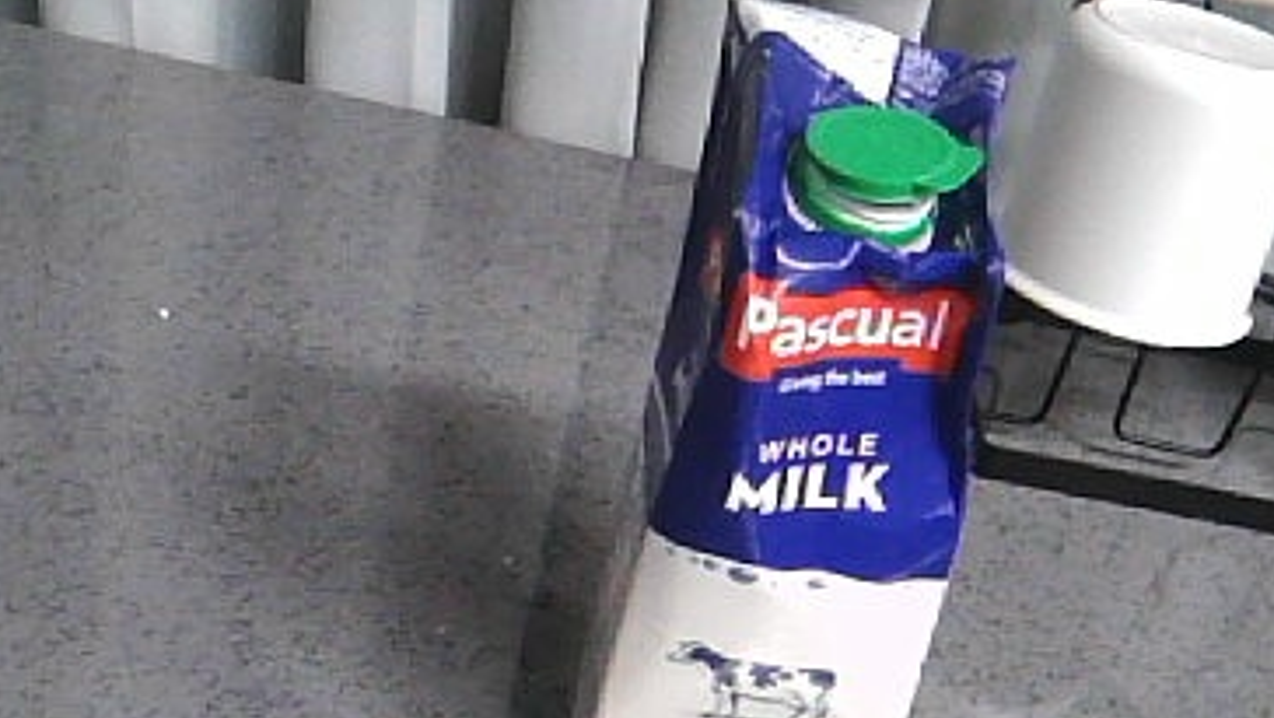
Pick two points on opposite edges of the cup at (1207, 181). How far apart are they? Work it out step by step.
Physical span ≈ 10.7 cm
Endpoints: (1144, 342), (1266, 32)
Apparent span = √((1266 − 1144)² + (342 − 32)²) = 333 px
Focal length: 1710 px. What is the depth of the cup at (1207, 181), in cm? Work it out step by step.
Distance from the camera = focal length × physical span ÷ apparent span = 1710 × 10.7 ÷ 333 = 54.9 cm
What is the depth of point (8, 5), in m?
0.706
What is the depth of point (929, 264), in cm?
33.9
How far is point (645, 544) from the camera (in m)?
0.368
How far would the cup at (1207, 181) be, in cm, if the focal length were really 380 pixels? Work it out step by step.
Distance from the camera = focal length × physical span ÷ apparent span = 380 × 10.7 ÷ 333 = 12.2 cm
